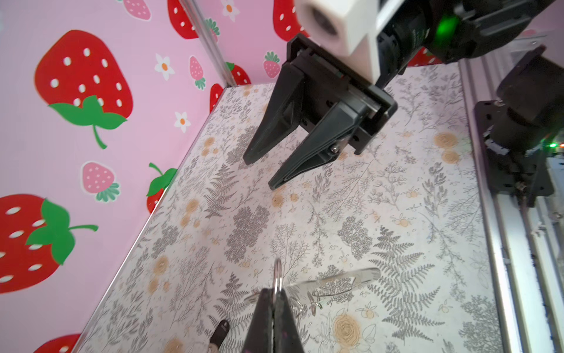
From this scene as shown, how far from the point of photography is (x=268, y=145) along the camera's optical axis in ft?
0.586

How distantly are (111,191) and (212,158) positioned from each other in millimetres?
259

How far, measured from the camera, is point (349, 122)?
0.144 m

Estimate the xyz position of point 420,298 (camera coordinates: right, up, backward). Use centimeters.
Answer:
(22.1, -15.8, -29.4)

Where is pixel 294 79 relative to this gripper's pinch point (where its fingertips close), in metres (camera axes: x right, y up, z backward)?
(0.017, 0.129, -0.061)

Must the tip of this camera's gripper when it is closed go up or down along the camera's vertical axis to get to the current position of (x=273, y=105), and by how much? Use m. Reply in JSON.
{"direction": "up", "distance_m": 0.111}

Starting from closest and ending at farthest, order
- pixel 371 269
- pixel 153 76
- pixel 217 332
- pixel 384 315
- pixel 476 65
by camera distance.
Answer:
1. pixel 384 315
2. pixel 371 269
3. pixel 217 332
4. pixel 476 65
5. pixel 153 76

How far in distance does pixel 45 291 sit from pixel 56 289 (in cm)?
1.8

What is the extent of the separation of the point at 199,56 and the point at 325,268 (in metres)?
0.745

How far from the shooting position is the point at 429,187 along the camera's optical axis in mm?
365

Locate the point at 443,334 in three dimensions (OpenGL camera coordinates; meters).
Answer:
(0.234, -0.190, -0.268)

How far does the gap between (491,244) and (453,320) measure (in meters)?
0.124

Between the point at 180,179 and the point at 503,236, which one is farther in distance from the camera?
the point at 180,179

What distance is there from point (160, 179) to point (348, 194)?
0.540 metres

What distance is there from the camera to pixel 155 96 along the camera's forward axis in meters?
0.569

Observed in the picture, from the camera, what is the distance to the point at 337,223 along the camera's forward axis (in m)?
0.386

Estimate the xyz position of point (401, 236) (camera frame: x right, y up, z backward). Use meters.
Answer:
(0.222, -0.083, -0.341)

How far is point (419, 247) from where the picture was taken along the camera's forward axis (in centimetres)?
32.5

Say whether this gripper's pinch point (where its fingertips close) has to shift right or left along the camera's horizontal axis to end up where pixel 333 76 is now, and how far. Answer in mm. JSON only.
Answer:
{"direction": "right", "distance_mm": 47}

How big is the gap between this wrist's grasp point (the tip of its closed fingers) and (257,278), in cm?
31.3

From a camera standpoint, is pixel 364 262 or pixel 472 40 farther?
pixel 364 262

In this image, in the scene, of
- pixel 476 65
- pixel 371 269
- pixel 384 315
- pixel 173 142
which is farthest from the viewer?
pixel 173 142

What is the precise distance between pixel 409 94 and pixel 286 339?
0.592m

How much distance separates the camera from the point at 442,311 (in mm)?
280

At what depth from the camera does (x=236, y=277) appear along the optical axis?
39.6cm

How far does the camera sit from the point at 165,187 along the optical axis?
0.624 m

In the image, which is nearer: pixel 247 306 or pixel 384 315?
pixel 384 315
